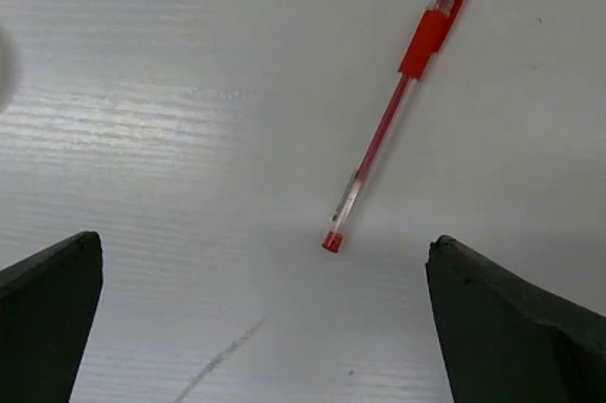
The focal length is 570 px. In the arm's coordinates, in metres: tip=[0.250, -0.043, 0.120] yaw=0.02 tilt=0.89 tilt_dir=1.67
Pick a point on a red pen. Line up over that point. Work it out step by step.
Red pen: at (433, 28)
Going straight down, the gripper lands at: (294, 219)
Gap right in the image ≈ 0.061 m
Gap up in the image ≈ 0.083 m
Image right, in the arm's axes = (cos(yaw), sin(yaw)) = (cos(0.02), sin(0.02)) = (1.000, 0.020)
Image up, in the arm's axes = (-sin(yaw), cos(yaw)) = (-0.020, 1.000)
Move = gap right × image right + gap up × image up = 0.061 × (1.000, 0.020) + 0.083 × (-0.020, 1.000) = (0.059, 0.084) m
New position = tip + move = (0.250, -0.043) + (0.059, 0.084) = (0.309, 0.041) m
Length of the move = √(0.059² + 0.084²) = 0.103 m
Lined up before the move (within 0.02 m)? 0.103 ≥ 0.02, so no
